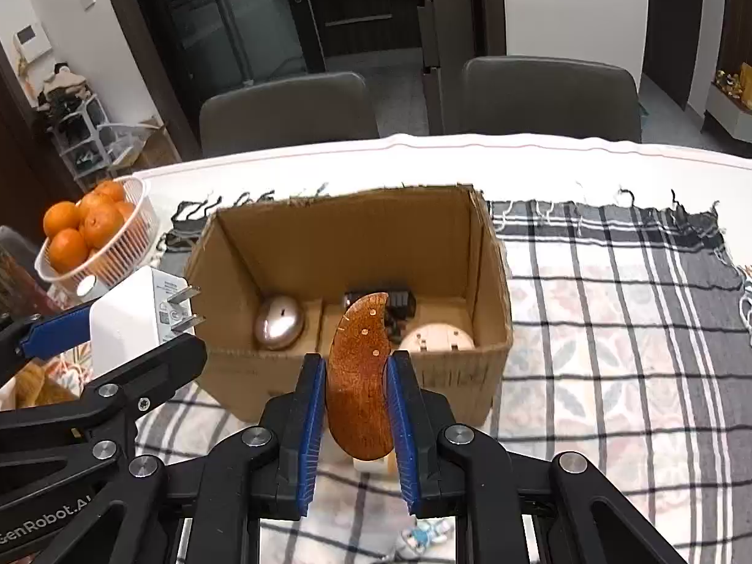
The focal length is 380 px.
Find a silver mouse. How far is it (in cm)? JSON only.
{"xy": [278, 323], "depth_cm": 37.0}
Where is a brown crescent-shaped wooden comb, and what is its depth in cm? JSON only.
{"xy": [358, 384], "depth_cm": 11.3}
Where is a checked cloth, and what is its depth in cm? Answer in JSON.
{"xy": [624, 335], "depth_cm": 31.7}
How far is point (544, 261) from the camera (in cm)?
40.2
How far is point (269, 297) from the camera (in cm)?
41.4
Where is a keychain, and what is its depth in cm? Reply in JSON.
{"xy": [404, 550], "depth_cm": 22.5}
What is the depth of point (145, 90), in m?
1.467
